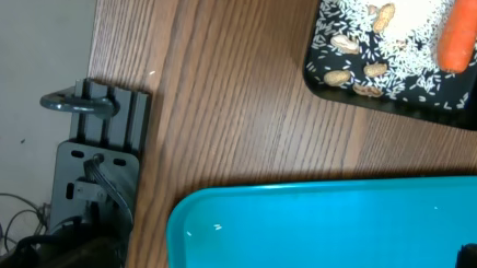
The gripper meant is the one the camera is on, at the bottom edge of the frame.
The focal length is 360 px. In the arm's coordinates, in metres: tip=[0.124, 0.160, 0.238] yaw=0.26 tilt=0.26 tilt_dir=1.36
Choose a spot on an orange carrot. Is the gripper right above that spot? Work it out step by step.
Orange carrot: pixel (457, 39)
Going straight down, the gripper lands at: (256, 109)
Error right in the image ≈ 0.177 m
Error up in the image ≈ 0.065 m
Image right, in the arm's axes = (cos(yaw), sin(yaw)) = (cos(0.26), sin(0.26)) = (0.966, 0.257)
Image up, in the arm's axes = (-sin(yaw), cos(yaw)) = (-0.257, 0.966)
Move = error right × image right + error up × image up = 0.177 × (0.966, 0.257) + 0.065 × (-0.257, 0.966) = (0.154, 0.108) m
Target = tip + move = (0.124, 0.160) + (0.154, 0.108) = (0.278, 0.268) m
Distance to move = √(0.154² + 0.108²) = 0.188 m
Lined up (within 0.02 m)? 0.188 ≥ 0.02, so no
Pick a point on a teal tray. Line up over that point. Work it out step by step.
Teal tray: pixel (320, 255)
Going straight down, the gripper lands at: (256, 109)
Error right in the image ≈ 0.066 m
Error up in the image ≈ -0.158 m
Image right, in the arm's axes = (cos(yaw), sin(yaw)) = (cos(0.26), sin(0.26)) = (0.966, 0.257)
Image up, in the arm's axes = (-sin(yaw), cos(yaw)) = (-0.257, 0.966)
Move = error right × image right + error up × image up = 0.066 × (0.966, 0.257) + (-0.158) × (-0.257, 0.966) = (0.104, -0.136) m
Target = tip + move = (0.124, 0.160) + (0.104, -0.136) = (0.228, 0.024) m
Distance to move = √(0.104² + (-0.136)²) = 0.171 m
Lined up to begin with (within 0.02 m)? 0.171 ≥ 0.02, so no
